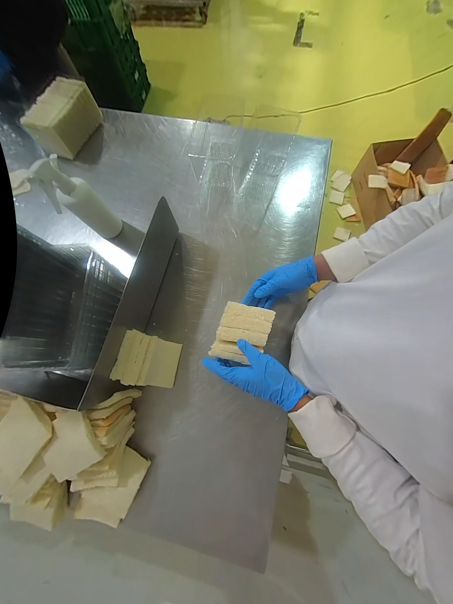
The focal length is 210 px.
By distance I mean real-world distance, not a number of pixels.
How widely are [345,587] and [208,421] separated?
55.3 centimetres

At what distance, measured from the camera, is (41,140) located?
0.575 metres

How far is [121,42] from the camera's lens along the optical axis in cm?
150.0

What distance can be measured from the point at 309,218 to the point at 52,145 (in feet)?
2.452

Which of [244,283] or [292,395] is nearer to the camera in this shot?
[292,395]

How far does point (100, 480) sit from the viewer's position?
0.385 meters

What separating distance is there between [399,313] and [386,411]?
10.1 centimetres

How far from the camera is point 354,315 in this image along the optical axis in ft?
0.938

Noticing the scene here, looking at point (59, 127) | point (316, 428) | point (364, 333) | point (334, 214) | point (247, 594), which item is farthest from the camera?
point (334, 214)

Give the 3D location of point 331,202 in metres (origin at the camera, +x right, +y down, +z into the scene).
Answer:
(0.765, -0.730, 1.526)

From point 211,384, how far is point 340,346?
0.294m

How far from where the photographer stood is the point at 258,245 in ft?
1.762

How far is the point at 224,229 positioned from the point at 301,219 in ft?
0.671

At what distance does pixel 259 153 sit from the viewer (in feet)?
2.008

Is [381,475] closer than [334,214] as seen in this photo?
Yes

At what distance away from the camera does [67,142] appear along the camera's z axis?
1.953 ft

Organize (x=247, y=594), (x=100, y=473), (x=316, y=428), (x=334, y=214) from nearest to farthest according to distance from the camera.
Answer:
(x=316, y=428)
(x=100, y=473)
(x=247, y=594)
(x=334, y=214)

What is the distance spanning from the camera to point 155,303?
1.715 ft

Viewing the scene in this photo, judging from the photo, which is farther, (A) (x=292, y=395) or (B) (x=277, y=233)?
(B) (x=277, y=233)

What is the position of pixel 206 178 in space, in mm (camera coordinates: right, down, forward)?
(-55, -346, 586)

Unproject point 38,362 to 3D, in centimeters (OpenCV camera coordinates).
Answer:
(-31.7, 10.3, 35.3)

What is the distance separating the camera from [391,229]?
1.125 ft

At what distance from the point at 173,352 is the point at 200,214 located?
0.371 m
